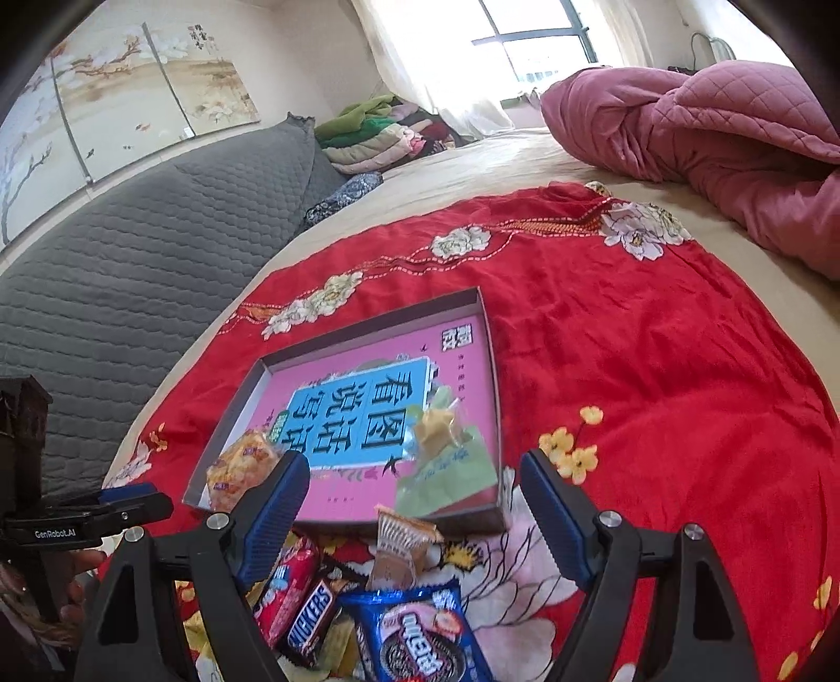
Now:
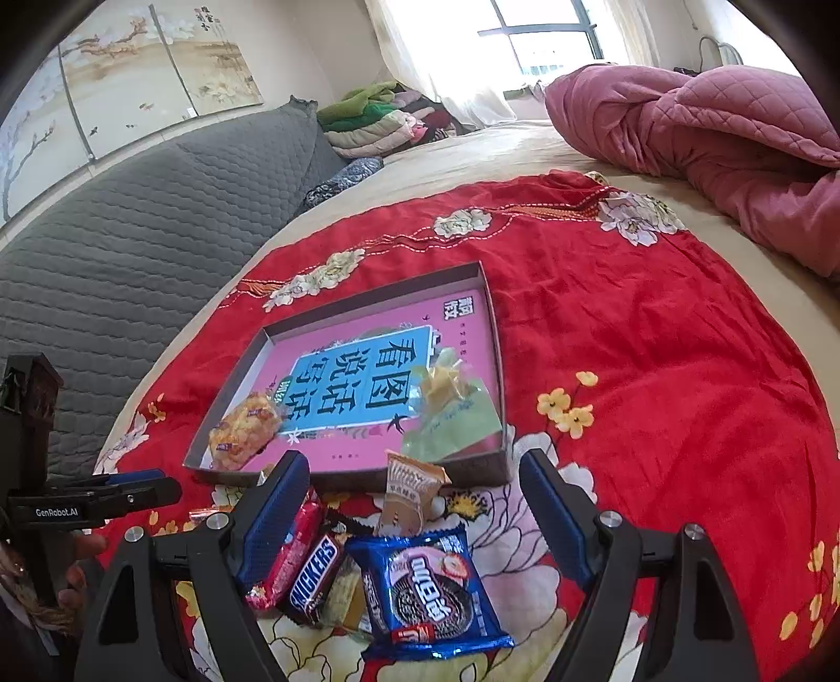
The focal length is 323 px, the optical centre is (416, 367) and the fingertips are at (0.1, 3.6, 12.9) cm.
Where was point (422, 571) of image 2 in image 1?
[413, 627]
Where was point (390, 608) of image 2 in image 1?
[380, 663]
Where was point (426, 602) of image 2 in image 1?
[417, 657]
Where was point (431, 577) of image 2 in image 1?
[423, 633]
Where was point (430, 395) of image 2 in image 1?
[424, 442]
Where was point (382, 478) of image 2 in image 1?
[374, 531]
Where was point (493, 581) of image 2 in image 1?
[487, 632]
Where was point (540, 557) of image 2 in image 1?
[536, 611]
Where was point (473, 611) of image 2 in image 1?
[466, 664]
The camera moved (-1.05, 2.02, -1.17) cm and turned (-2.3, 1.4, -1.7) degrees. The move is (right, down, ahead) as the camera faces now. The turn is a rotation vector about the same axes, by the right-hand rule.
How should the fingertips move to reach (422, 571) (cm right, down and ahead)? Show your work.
In image 1: (413, 627)
Lens distortion: too large to triangulate
Depth by eye: about 12.9 cm
Right of the camera: about 0.3 cm
Down from the camera: about 9.6 cm
From the fingertips = (right, down, depth) - fingertips = (0.3, 9.6, 12.9) - (0.1, 3.6, 12.9) = (0.2, 6.0, 0.0) cm
Would the fingertips close on that exact spot? no
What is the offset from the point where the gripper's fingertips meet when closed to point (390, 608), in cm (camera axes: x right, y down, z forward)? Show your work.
In image 1: (380, 663)
Lens distortion: too large to triangulate
Depth by eye: about 11.4 cm
Right of the camera: about -1.2 cm
Down from the camera: about 10.8 cm
From the fingertips = (right, down, depth) - fingertips = (-1.2, 10.8, 11.4) - (0.1, 3.6, 12.9) = (-1.3, 7.2, -1.5) cm
Would the fingertips close on that exact spot? no
